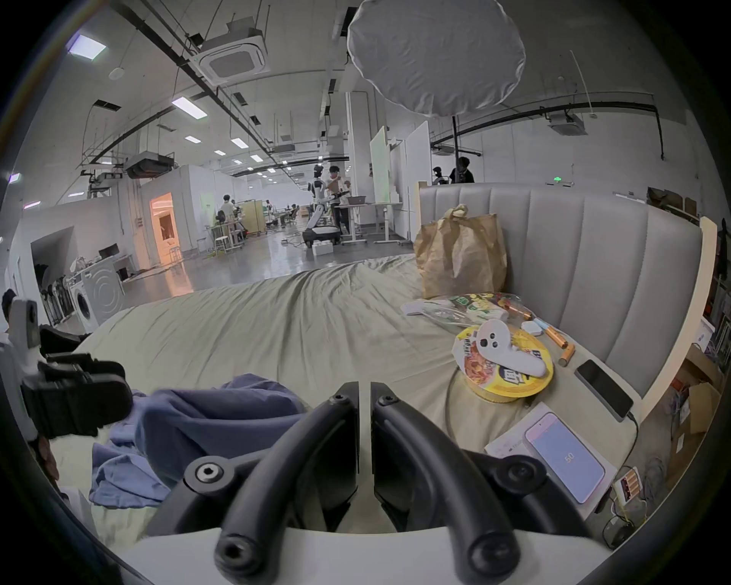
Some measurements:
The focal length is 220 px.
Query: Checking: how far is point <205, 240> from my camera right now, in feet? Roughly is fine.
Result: ~17 feet
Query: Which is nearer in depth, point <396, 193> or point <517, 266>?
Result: point <517, 266>
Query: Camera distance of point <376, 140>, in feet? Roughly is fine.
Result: ~12 feet
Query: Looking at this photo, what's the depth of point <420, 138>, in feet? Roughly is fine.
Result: ~7 feet
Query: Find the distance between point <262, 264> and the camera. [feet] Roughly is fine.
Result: ~11 feet
